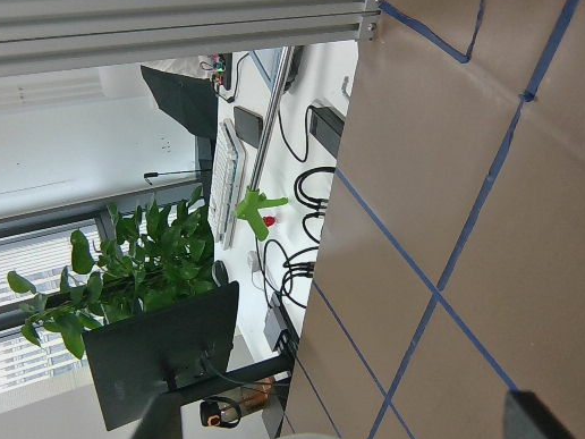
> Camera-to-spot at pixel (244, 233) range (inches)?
approximately 55.9 inches
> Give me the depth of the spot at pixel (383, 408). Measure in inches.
approximately 30.9 inches
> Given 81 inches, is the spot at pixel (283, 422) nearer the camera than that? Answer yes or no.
yes
